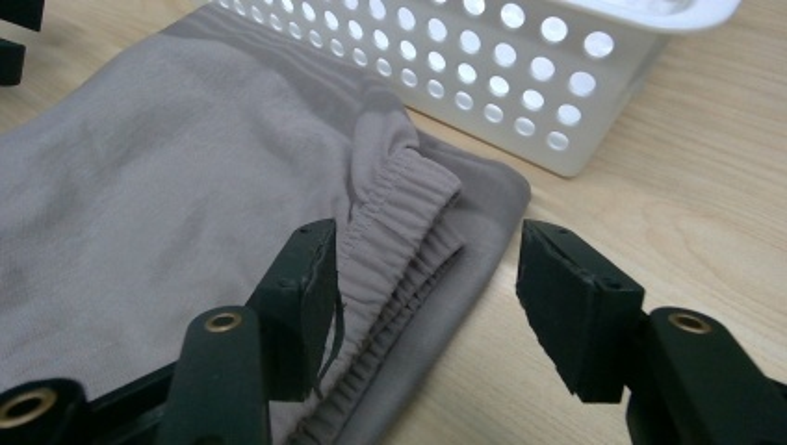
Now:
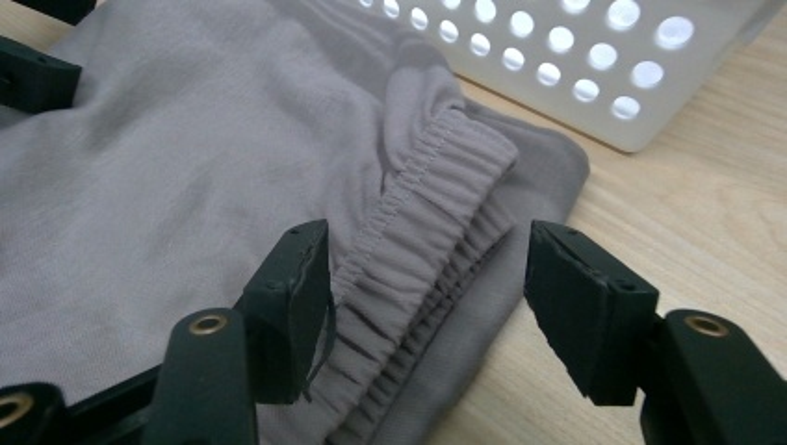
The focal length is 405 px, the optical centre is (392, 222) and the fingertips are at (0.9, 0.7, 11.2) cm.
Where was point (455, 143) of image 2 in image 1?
[408, 178]
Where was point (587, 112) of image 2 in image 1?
[529, 144]
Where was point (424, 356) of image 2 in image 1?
[387, 358]
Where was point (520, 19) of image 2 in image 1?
[465, 69]
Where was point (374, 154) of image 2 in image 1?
[343, 188]
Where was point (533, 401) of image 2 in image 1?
[483, 394]
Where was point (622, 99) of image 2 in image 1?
[554, 134]
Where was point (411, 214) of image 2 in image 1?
[372, 238]
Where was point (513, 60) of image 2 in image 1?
[464, 101]
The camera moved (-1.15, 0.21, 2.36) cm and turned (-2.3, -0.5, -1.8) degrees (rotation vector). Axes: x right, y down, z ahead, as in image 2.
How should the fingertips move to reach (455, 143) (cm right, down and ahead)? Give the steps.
In image 1: (408, 178)
Lens distortion: small
Without the rotation = (408, 178) rotated by (2.3, 0.5, 1.8) degrees = (413, 162)
Disparity in x = 413 - 455 = -42 px
Pixels from centre = 413 - 392 = 21 px
Depth = (focal length * move right - pixels from centre * move ahead) / disparity = (405 * (-1.15) - 21 * 2.36) / (-42) = (-465.75 - 49.56) / (-42) = -515.31 / (-42) = 12.3 cm
Right of the camera = (x - centre x) * depth / focal length = (455 - 392) * 12.3 / 405 = 1.9 cm
Down from the camera = (y - centre y) * depth / focal length = (143 - 222) * 12.3 / 405 = -2.4 cm
Offset = (right, down, depth) - fingertips = (1.9, -2.4, 12.3) - (0.9, 0.7, 11.2) = (1.0, -3.1, 1.1) cm
Between the fingers? no
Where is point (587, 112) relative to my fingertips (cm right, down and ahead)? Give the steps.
In image 1: (529, 144)
Lens distortion: small
Without the rotation = (529, 144) rotated by (2.3, 0.5, 1.8) degrees = (537, 131)
Disparity in x = 537 - 587 = -50 px
Pixels from centre = 537 - 392 = 145 px
Depth = (focal length * move right - pixels from centre * move ahead) / disparity = (405 * (-1.15) - 145 * 2.36) / (-50) = (-465.75 - 342.2) / (-50) = -807.95 / (-50) = 16.2 cm
Right of the camera = (x - centre x) * depth / focal length = (587 - 392) * 16.2 / 405 = 7.8 cm
Down from the camera = (y - centre y) * depth / focal length = (112 - 222) * 16.2 / 405 = -4.4 cm
Offset = (right, down, depth) - fingertips = (7.8, -4.4, 16.2) - (0.9, 0.7, 11.2) = (6.9, -5.1, 5.0) cm
Between the fingers? no
